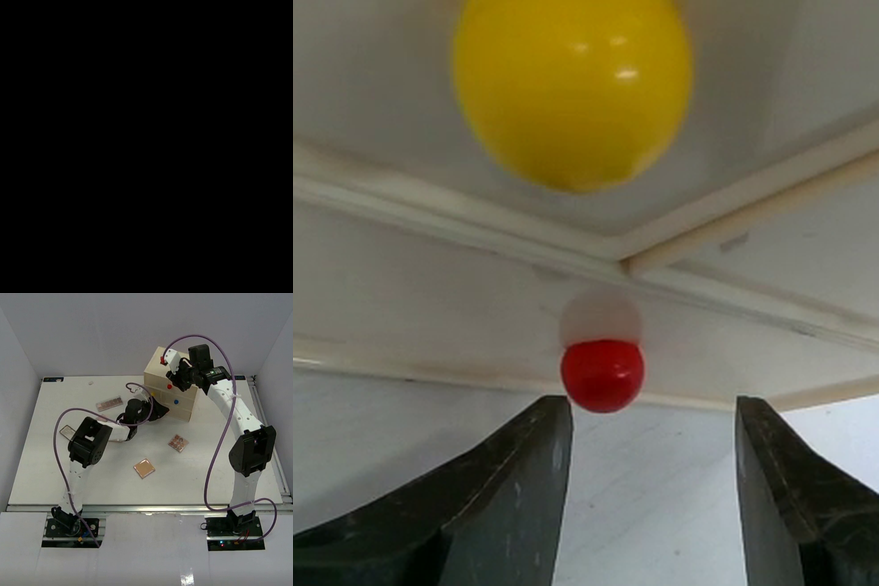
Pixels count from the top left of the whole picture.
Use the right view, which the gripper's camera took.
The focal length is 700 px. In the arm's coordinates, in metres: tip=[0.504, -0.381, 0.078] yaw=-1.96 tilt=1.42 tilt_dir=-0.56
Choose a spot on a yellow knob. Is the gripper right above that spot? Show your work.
Yellow knob: at (573, 66)
Spot straight below the gripper: (604, 427)
Gap right in the image ≈ -0.077 m
Gap up in the image ≈ -0.008 m, after correcting for the viewing angle (in raw pixels, the point is above the landing spot)
Image right, in the arm's axes = (cos(yaw), sin(yaw)) = (cos(-1.96), sin(-1.96)) = (-0.379, -0.925)
Image up, in the arm's axes = (-sin(yaw), cos(yaw)) = (0.925, -0.379)
Move = gap right × image right + gap up × image up = -0.077 × (-0.379, -0.925) + (-0.008) × (0.925, -0.379) = (0.022, 0.074) m
Goal = tip + move = (0.504, -0.381) + (0.022, 0.074) = (0.526, -0.307) m
Length of the move = √(0.022² + 0.074²) = 0.077 m
Lined up (within 0.02 m)? 0.077 ≥ 0.02, so no
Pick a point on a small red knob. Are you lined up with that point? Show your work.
Small red knob: at (602, 374)
Spot straight below the gripper: (604, 427)
Gap right in the image ≈ -0.007 m
Gap up in the image ≈ 0.009 m
Image right, in the arm's axes = (cos(yaw), sin(yaw)) = (cos(-1.96), sin(-1.96)) = (-0.379, -0.925)
Image up, in the arm's axes = (-sin(yaw), cos(yaw)) = (0.925, -0.379)
Move = gap right × image right + gap up × image up = -0.007 × (-0.379, -0.925) + 0.009 × (0.925, -0.379) = (0.011, 0.003) m
Goal = tip + move = (0.504, -0.381) + (0.011, 0.003) = (0.515, -0.378) m
Length of the move = √(0.011² + 0.003²) = 0.011 m
Lined up (within 0.02 m)? 0.011 < 0.02, so yes
